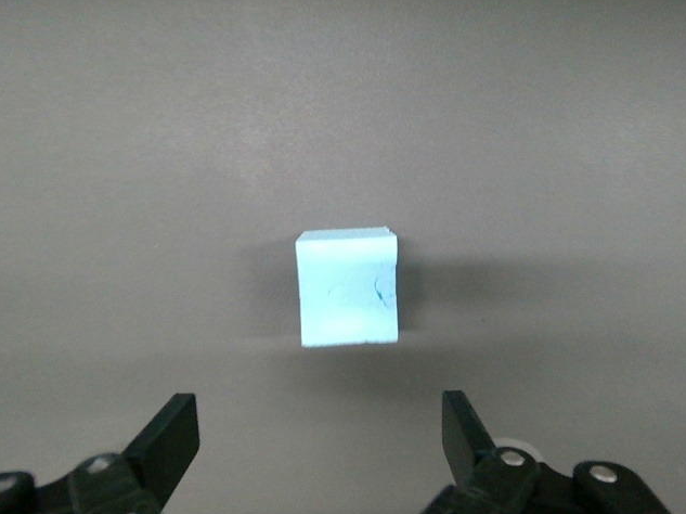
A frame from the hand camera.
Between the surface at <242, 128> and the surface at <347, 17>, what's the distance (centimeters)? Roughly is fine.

10 cm.

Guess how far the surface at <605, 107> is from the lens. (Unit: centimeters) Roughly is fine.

28 cm.

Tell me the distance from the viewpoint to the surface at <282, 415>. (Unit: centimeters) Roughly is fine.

31 cm.

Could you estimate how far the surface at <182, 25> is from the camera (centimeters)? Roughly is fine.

28 cm.

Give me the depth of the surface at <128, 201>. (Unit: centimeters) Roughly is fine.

29 cm.

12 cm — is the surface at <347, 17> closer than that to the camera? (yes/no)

No.

